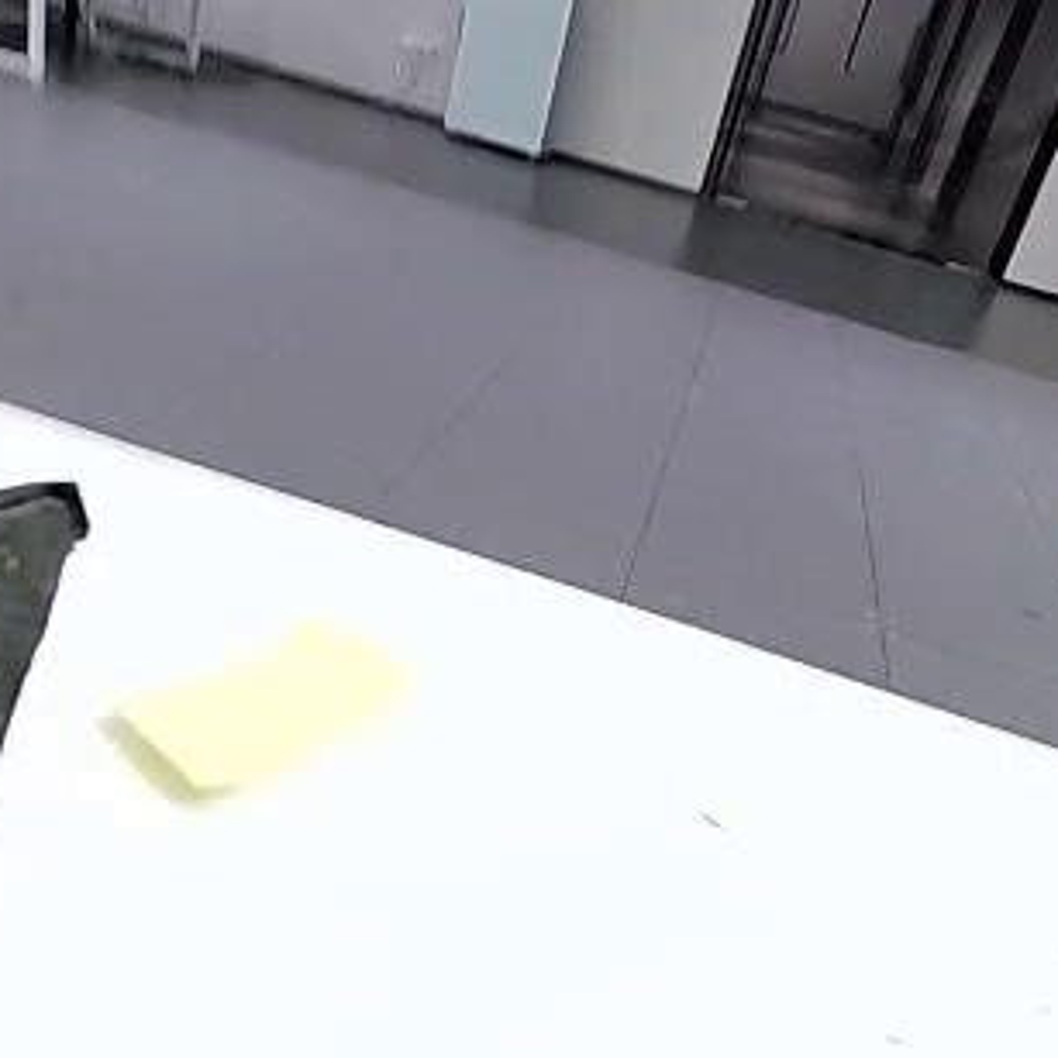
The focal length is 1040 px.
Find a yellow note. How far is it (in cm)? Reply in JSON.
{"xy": [260, 701], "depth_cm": 34.9}
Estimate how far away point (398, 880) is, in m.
0.300
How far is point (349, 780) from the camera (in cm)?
32.9
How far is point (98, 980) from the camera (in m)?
0.248
